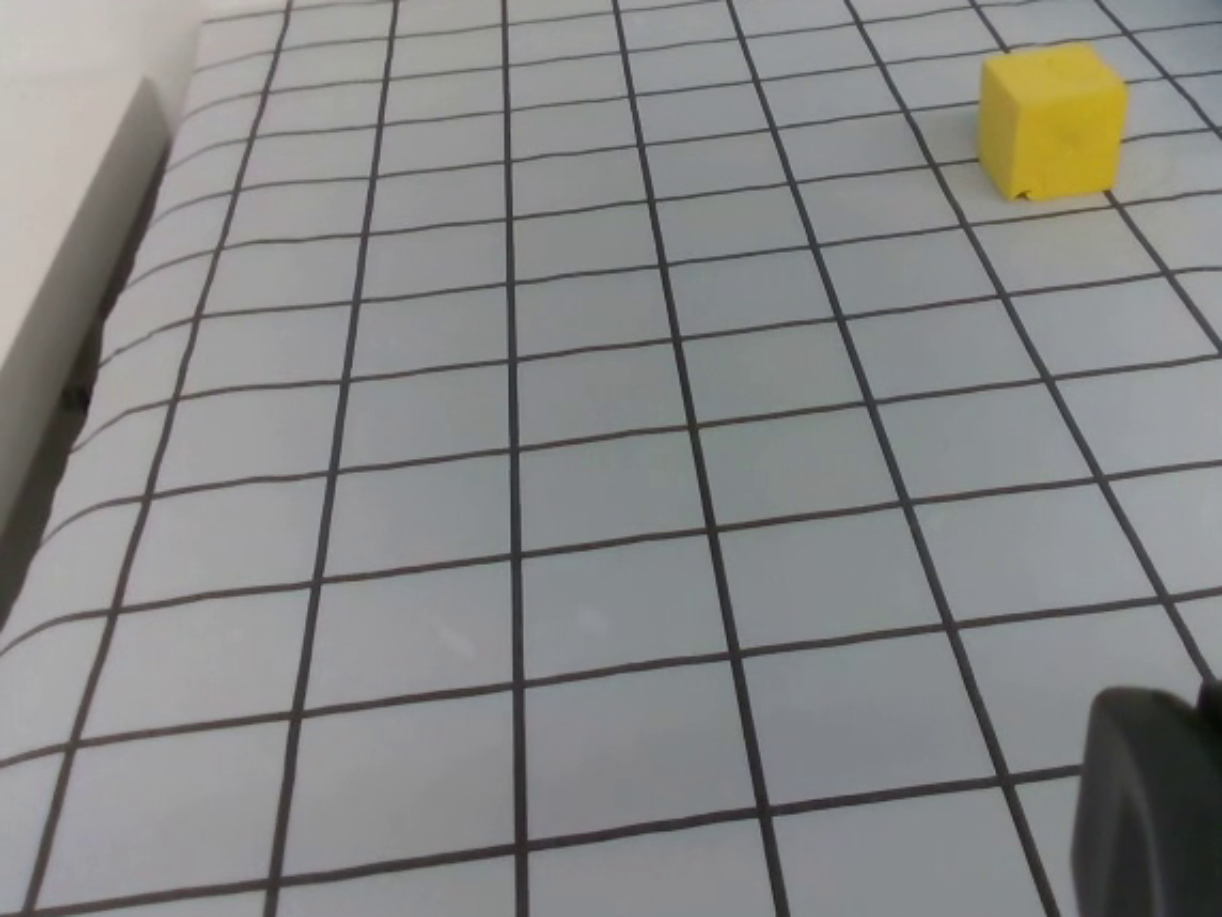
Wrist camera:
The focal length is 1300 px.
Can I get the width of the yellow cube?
Around 5.0 cm across.
